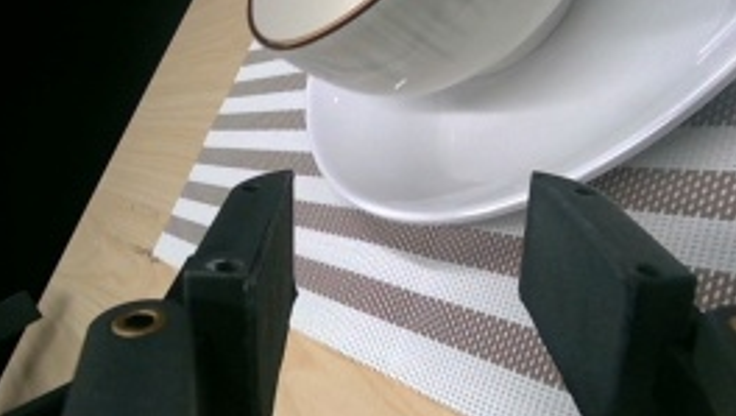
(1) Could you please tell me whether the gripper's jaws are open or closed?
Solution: They are open.
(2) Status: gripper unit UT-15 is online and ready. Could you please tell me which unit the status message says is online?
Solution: The status message says that unit UT-15 is online.
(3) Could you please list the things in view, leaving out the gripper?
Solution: A bowl or cup, a white plate, a striped placemat and a wooden table
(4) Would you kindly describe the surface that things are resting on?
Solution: A striped placemat on a light wooden table
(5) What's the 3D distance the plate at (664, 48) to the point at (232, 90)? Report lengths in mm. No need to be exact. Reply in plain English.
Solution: The plate at (664, 48) and the point at (232, 90) sit about 277 millimetres from each other.
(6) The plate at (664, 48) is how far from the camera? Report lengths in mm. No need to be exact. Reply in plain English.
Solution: The range from the camera to the plate at (664, 48) is 147 millimetres.
